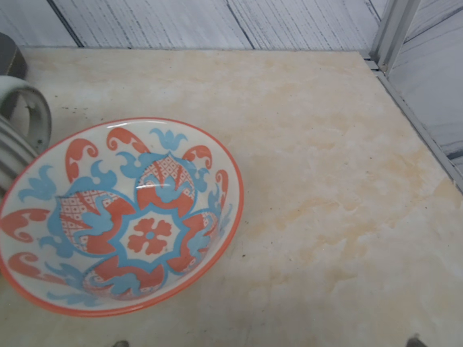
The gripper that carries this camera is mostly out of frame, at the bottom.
**Question:** The gripper must shift which way to line up with the red-and-blue patterned bowl at (x=121, y=218), left or right? Use a full sentence.
**Answer:** The side of the gripper that the red-and-blue patterned bowl at (x=121, y=218) is on is the left.

**Question:** Would the hand remain short of the red-and-blue patterned bowl at (x=121, y=218) following a 1.4 inches forward move along its axis?
**Answer:** yes

